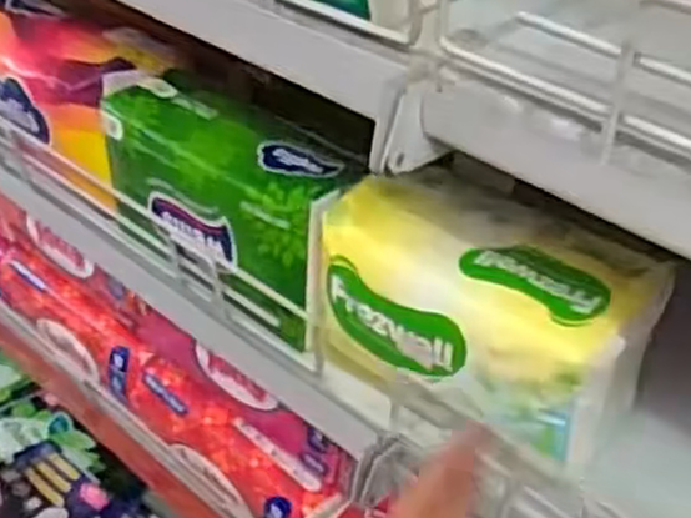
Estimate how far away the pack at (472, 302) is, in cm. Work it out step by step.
Endpoints: (319, 238), (639, 376)
Physical size ≈ 17.0 cm
Size in the image = √((639 - 319)² + (376 - 238)²) = 348 px
Focal length ≈ 970 px
Depth = focal length · physical size / size in the image = 970 · 17.0 / 348 = 47.4 cm
